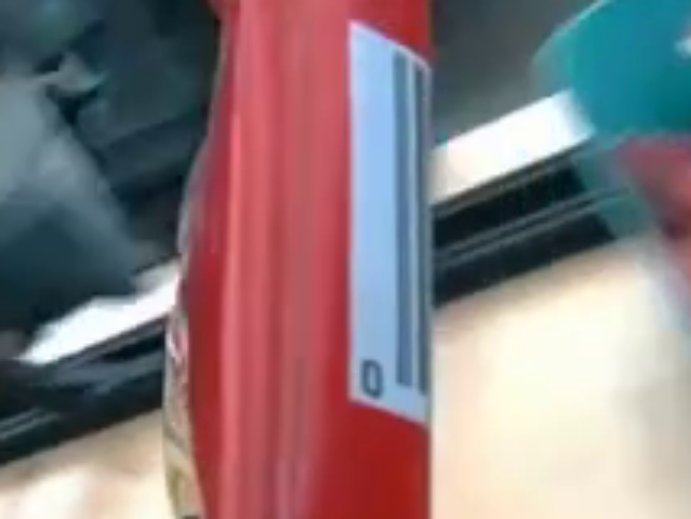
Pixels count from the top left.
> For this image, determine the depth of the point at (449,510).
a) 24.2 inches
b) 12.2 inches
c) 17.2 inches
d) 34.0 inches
c
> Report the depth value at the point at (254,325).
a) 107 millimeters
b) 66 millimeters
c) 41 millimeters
b
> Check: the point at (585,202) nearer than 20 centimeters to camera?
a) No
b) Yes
a
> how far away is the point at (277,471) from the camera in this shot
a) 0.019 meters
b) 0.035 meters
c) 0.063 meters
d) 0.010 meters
c
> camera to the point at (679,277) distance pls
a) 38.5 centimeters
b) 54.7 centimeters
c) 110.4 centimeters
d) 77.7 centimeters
a
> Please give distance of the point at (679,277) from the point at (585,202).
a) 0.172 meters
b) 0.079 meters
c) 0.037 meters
a
